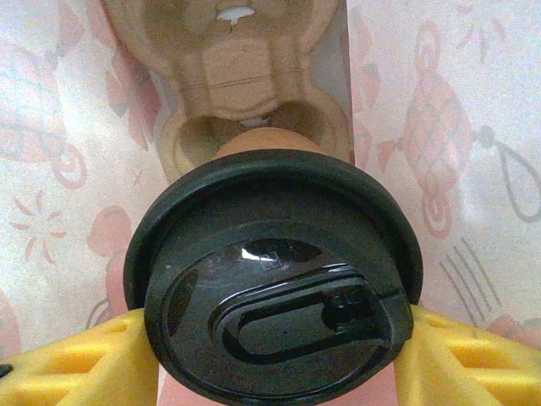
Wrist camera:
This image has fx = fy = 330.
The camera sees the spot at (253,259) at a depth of 7.4 cm.
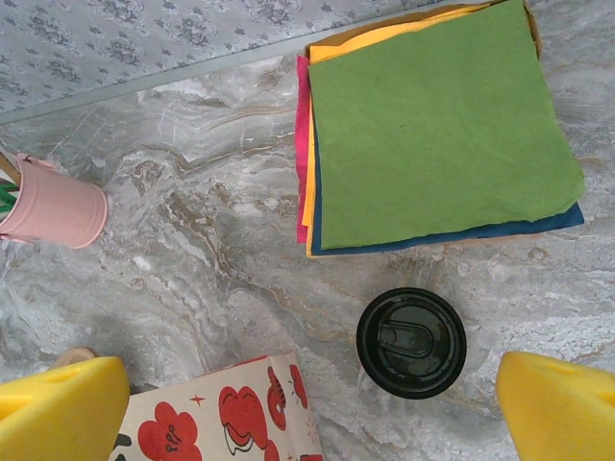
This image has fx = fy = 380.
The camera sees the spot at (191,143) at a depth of 48.5 cm.
